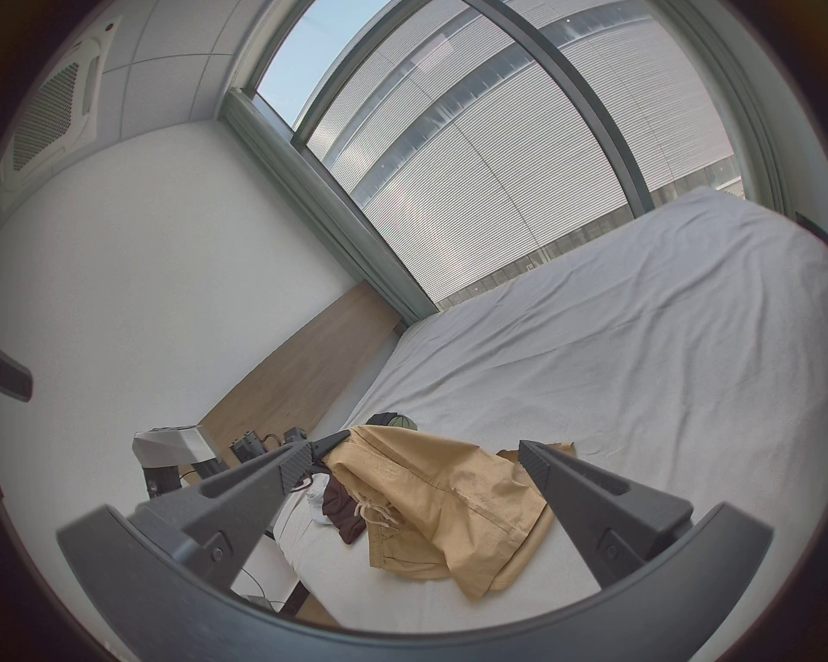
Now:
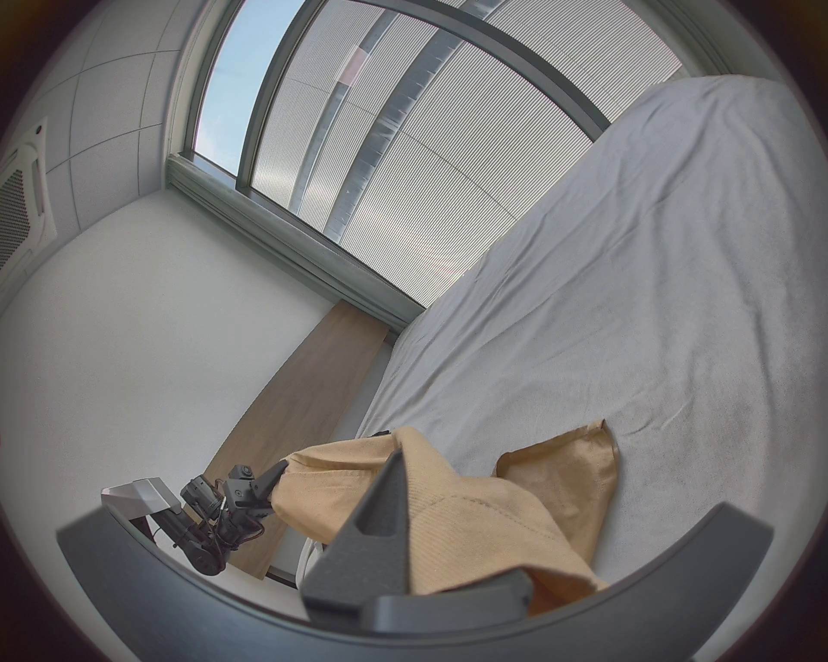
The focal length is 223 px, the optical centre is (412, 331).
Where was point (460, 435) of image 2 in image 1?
[466, 431]
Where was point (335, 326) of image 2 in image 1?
[354, 304]
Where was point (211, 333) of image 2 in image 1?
[236, 281]
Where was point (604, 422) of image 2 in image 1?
[573, 444]
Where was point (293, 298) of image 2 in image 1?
[319, 266]
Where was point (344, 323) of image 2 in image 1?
[362, 303]
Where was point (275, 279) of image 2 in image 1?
[307, 243]
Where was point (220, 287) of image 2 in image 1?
[253, 237]
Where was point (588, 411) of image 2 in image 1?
[564, 435]
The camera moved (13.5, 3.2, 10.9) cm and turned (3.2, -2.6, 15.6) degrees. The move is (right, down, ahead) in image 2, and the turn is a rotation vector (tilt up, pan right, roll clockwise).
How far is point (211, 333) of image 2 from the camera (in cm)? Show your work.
Match in image 1: (236, 281)
Lens distortion: too large to triangulate
Depth by eye ≈ 92.4 cm
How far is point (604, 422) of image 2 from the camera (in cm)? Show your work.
Match in image 1: (573, 444)
Lens distortion: too large to triangulate
Depth by eye ≈ 18.6 cm
